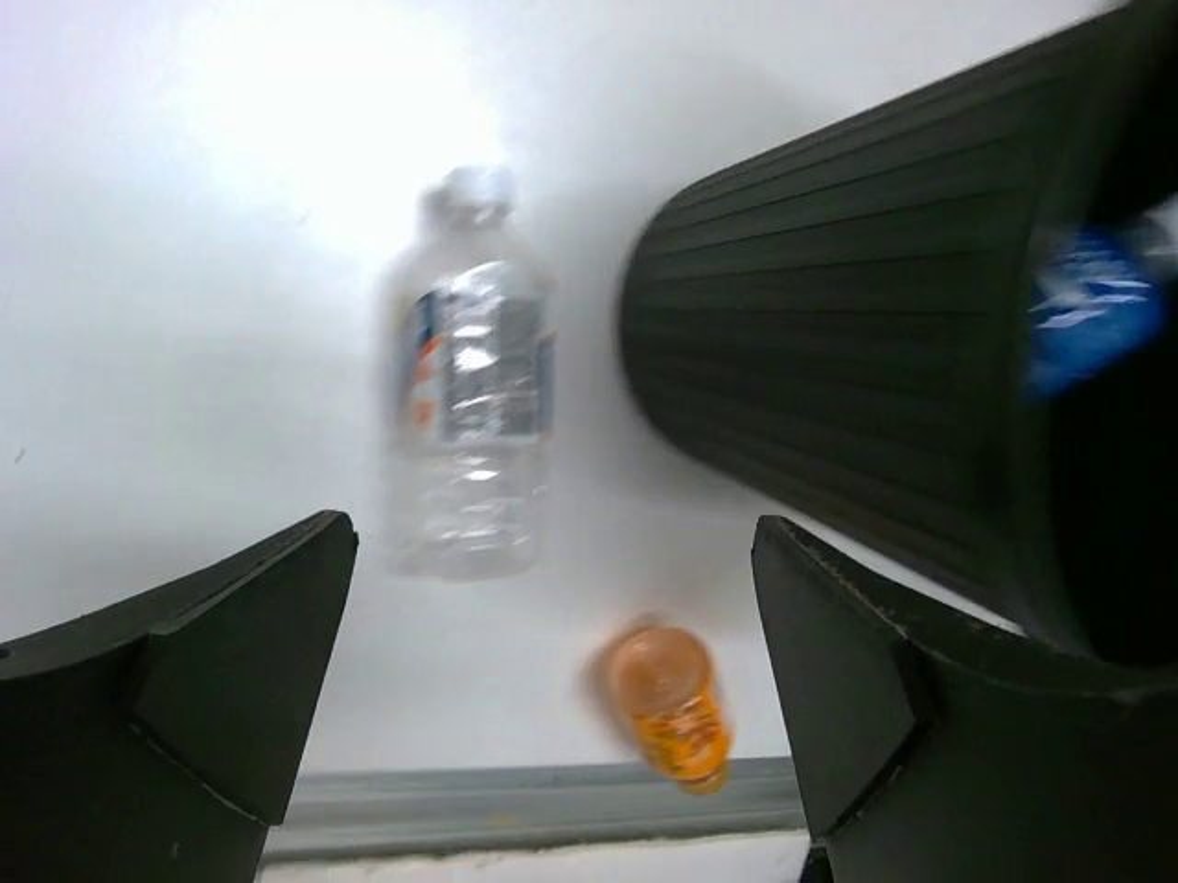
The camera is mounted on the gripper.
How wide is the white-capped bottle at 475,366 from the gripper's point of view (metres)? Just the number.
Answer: 0.070
